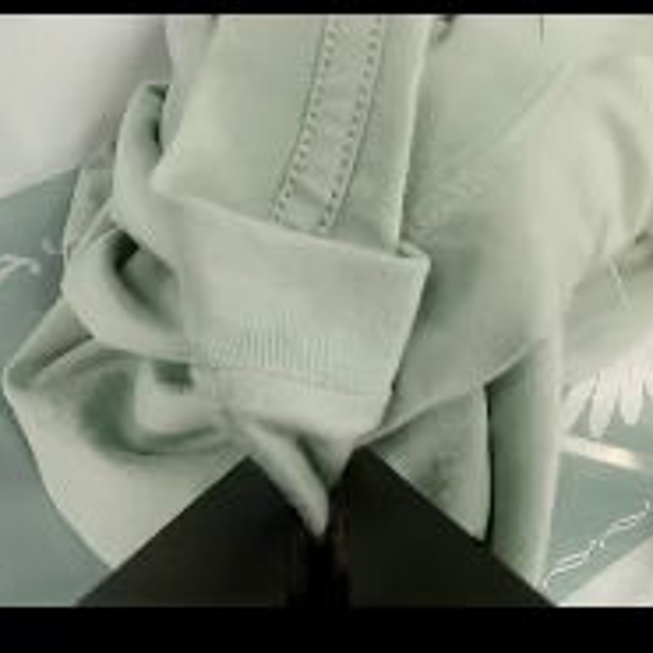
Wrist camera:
### I'd like to know which is nearer the camera: the spot at pixel 573,555 or the spot at pixel 15,326. Use a full sentence.
Looking at the spot at pixel 573,555 and the spot at pixel 15,326, what sits nearer the lens is the spot at pixel 15,326.

### I'd like to know which is nearer the camera: the spot at pixel 12,171 or the spot at pixel 573,527. Use a full sentence.
Looking at the spot at pixel 12,171 and the spot at pixel 573,527, what sits nearer the lens is the spot at pixel 12,171.

### I'd like to know which is nearer the camera: the spot at pixel 580,442 or the spot at pixel 139,68. Use a full sentence.
Looking at the spot at pixel 580,442 and the spot at pixel 139,68, what sits nearer the lens is the spot at pixel 139,68.

### Could you estimate how far the spot at pixel 90,79 is from the camera? Use a full sentence.
The camera is separated from the spot at pixel 90,79 by 0.227 metres.

### From the spot at pixel 139,68, how far is the spot at pixel 573,555? Use a full sentence.
Between the spot at pixel 139,68 and the spot at pixel 573,555, the distance is 0.287 metres.

